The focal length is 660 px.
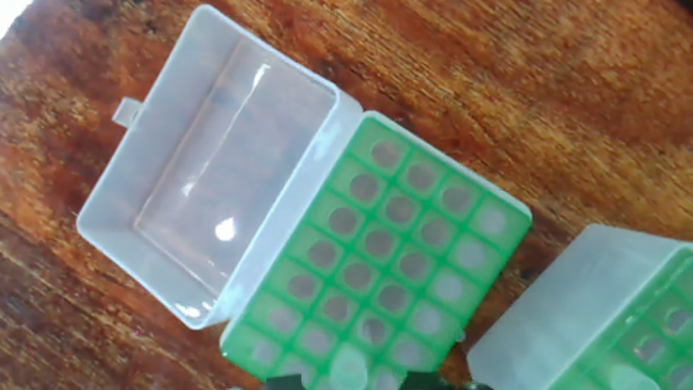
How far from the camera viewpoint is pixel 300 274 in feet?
0.898

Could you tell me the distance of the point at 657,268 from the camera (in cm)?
27.6

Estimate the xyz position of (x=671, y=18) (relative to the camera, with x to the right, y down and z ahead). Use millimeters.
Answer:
(193, -105, 388)

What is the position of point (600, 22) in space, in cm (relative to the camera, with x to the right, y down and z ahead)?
(15.1, -10.3, 39.0)

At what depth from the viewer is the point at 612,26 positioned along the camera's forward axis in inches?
15.36

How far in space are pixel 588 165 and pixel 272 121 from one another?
192mm

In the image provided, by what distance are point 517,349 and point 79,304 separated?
26.7cm

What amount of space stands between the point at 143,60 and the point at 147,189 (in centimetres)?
9.5

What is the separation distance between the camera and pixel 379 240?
0.896ft

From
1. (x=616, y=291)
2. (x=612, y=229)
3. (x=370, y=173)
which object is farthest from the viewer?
(x=612, y=229)

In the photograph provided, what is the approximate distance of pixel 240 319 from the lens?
0.276 metres

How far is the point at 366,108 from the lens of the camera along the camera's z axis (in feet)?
1.312

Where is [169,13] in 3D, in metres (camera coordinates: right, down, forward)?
(-0.106, -0.109, 0.401)

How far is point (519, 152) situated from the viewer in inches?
15.68

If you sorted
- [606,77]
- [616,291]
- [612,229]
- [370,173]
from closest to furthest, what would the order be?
1. [370,173]
2. [616,291]
3. [612,229]
4. [606,77]

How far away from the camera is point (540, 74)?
39.4 cm

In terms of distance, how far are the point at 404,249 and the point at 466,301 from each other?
3.5 cm

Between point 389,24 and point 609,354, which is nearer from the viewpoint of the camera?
point 609,354

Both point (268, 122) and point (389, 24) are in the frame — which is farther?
point (389, 24)

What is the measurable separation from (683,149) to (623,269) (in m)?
0.132

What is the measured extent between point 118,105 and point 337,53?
13.7 cm

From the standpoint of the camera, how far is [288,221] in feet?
0.922

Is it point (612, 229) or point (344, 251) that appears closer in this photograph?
point (344, 251)
